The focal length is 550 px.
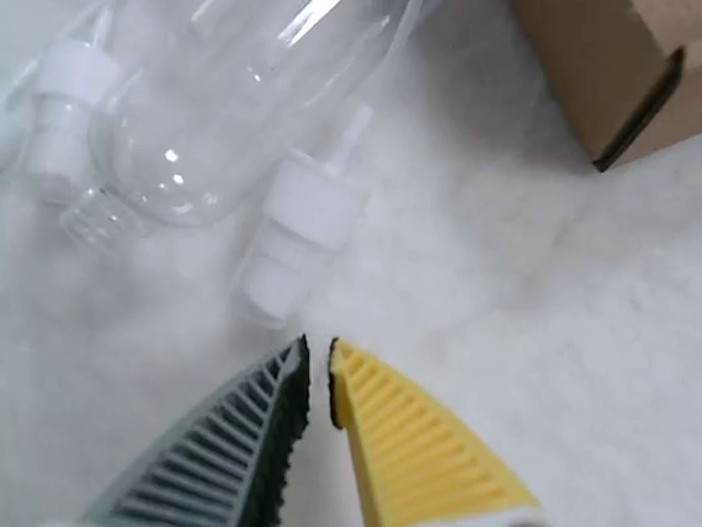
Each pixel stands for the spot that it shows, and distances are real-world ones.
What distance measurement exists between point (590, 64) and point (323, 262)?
3.18 inches

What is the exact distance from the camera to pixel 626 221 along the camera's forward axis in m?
0.146

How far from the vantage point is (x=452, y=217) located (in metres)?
0.153

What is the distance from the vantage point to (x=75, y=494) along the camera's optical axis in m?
0.154

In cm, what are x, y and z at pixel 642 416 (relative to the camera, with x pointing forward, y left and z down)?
(13.8, -7.2, 3.8)

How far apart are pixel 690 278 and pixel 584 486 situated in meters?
0.058

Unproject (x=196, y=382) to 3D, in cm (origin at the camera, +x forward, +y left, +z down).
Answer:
(15.5, 4.3, 3.3)

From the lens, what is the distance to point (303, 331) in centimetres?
15.3

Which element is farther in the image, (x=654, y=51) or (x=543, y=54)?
(x=543, y=54)

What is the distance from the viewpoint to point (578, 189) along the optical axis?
0.149 metres

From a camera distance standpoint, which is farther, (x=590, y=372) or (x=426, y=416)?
(x=590, y=372)

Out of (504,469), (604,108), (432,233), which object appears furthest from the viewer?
(432,233)

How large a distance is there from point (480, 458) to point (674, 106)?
0.080 m

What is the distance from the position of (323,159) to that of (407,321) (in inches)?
2.08

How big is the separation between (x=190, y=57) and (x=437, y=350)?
11.7 cm

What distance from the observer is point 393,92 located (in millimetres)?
161

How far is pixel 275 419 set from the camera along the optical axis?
105 mm

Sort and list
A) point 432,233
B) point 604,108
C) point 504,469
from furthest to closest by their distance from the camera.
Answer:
point 432,233 > point 604,108 > point 504,469

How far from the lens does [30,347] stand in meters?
0.163

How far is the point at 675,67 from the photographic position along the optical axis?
9.8cm

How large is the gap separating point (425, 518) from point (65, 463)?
118 mm

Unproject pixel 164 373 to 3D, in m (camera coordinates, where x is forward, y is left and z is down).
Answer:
(0.156, 0.052, 0.031)
